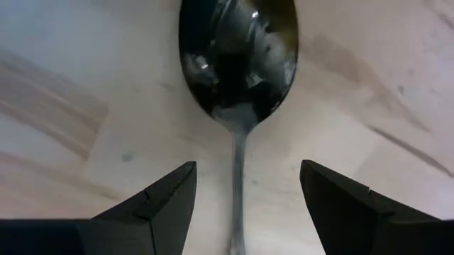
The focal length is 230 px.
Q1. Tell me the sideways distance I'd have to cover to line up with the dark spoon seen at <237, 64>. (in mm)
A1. left by 7 millimetres

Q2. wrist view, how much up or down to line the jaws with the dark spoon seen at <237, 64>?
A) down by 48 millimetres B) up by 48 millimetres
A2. B)

